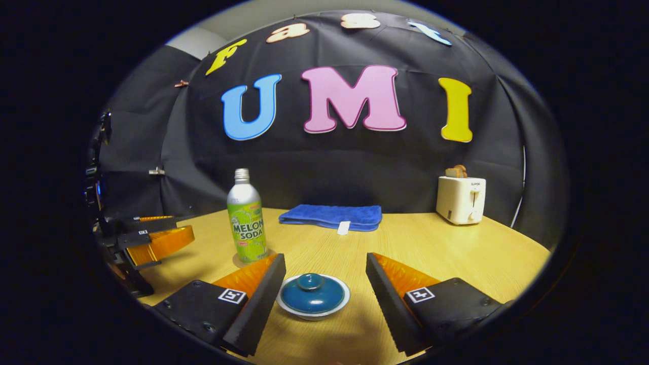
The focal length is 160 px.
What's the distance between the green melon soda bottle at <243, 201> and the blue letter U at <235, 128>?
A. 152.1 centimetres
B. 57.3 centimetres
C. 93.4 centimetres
B. 57.3 centimetres
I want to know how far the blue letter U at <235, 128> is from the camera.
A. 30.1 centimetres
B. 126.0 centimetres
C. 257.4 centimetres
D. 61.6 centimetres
D. 61.6 centimetres
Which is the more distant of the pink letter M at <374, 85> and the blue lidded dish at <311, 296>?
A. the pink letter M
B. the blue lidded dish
A. the pink letter M
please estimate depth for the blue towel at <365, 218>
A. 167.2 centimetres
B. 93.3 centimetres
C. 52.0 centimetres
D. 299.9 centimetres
C. 52.0 centimetres
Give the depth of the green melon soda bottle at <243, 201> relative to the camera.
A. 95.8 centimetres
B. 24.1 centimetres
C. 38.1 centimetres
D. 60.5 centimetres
B. 24.1 centimetres
